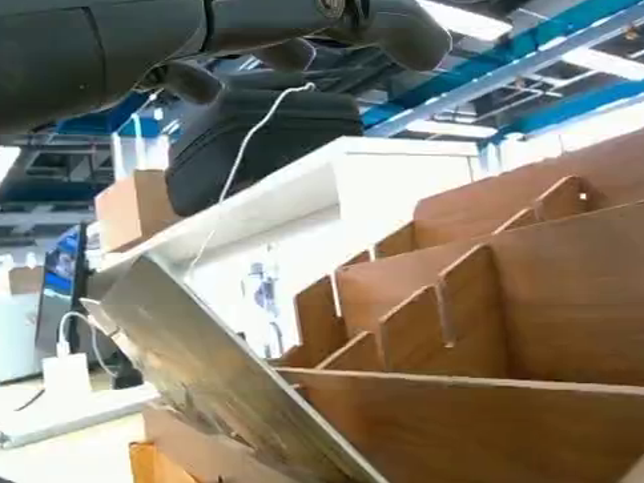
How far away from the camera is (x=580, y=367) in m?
0.174

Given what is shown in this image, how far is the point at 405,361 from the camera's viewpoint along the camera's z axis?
173mm

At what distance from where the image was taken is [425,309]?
178 millimetres

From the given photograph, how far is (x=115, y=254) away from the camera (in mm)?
1109

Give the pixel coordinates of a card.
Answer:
[241,389]

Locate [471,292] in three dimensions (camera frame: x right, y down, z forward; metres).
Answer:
(0.049, 0.017, 0.188)

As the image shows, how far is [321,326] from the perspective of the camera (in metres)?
0.270

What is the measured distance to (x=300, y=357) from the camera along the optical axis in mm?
262

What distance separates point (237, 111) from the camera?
69.2 cm

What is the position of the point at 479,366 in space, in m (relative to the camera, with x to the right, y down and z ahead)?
(0.052, 0.041, 0.188)

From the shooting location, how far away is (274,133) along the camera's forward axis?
698 millimetres
